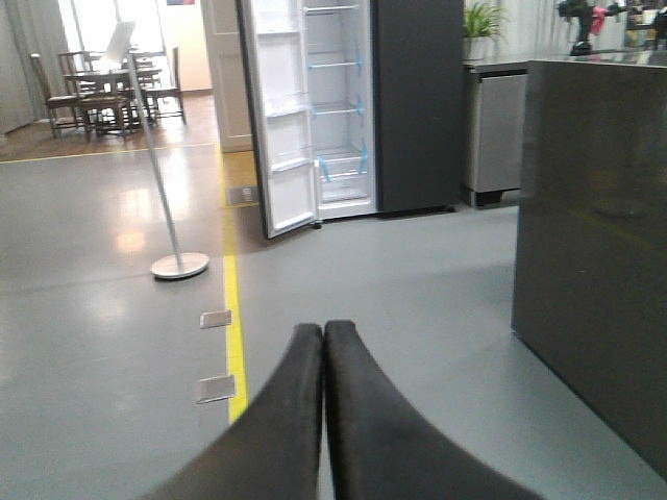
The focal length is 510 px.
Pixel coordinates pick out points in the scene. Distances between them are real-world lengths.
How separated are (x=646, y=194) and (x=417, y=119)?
173.5 cm

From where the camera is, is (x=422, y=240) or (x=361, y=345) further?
(x=422, y=240)

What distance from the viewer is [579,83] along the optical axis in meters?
1.285

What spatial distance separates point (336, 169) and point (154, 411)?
1.754 meters

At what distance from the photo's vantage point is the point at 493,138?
2.940 m

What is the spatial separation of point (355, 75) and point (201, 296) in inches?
60.90

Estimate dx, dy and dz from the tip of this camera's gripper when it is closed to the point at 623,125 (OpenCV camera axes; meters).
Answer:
(0.682, -0.263, 1.051)

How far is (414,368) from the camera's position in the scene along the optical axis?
1.632 meters

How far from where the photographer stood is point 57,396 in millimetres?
1628

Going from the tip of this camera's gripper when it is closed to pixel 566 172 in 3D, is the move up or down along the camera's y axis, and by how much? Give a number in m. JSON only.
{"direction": "up", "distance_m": 0.181}

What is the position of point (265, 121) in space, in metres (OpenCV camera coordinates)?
(-0.267, -0.510, 2.449)

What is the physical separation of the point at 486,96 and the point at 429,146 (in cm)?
40.8

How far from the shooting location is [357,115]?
301.3 centimetres

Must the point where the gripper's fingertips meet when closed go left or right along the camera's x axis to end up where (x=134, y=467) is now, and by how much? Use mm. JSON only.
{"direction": "left", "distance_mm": 477}

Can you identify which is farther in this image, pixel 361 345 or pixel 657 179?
pixel 657 179

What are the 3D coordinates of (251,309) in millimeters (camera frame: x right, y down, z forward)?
(-278, 325, 2054)

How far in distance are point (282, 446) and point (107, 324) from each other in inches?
85.44

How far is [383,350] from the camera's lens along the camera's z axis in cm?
173.2

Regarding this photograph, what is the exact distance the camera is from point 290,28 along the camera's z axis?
7.999 feet

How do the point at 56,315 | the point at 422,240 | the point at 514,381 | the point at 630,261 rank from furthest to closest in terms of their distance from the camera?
the point at 422,240, the point at 56,315, the point at 514,381, the point at 630,261

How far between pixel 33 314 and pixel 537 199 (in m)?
1.998

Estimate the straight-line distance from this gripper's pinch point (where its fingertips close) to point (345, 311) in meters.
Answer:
1.889

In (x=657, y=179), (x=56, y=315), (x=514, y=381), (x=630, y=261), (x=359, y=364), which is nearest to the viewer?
(x=359, y=364)

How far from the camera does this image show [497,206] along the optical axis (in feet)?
9.789

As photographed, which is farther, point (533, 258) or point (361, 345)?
point (533, 258)

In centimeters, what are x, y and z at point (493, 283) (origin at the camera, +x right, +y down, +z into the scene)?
(70.2, 22.6, 211.0)

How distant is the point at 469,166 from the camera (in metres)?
3.058
